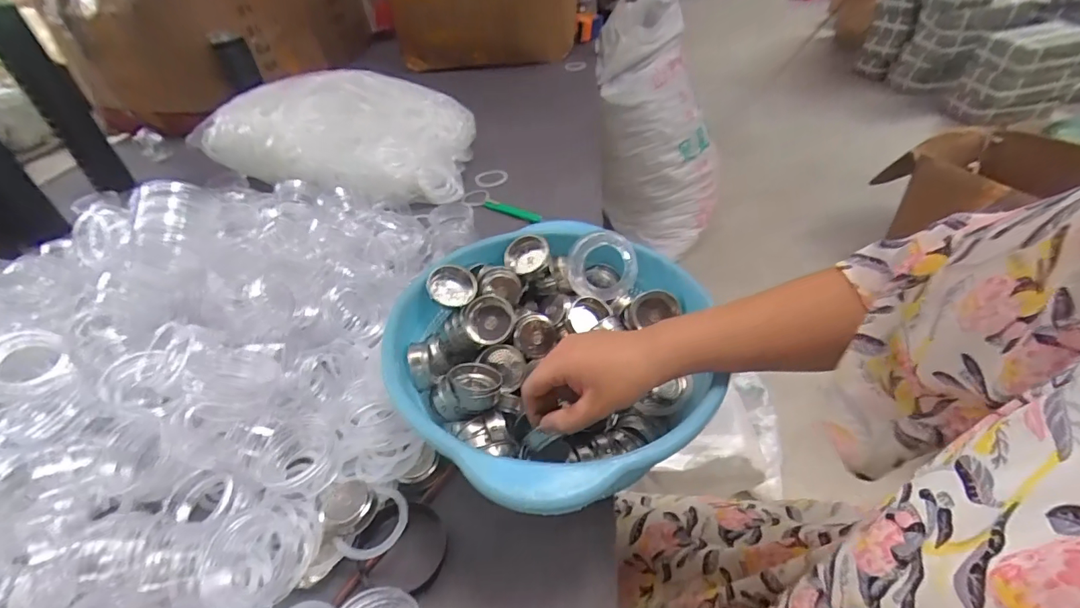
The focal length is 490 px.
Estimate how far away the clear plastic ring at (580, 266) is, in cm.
48.9
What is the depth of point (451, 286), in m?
0.457
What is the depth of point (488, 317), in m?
0.446
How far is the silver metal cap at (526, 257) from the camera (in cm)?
50.8
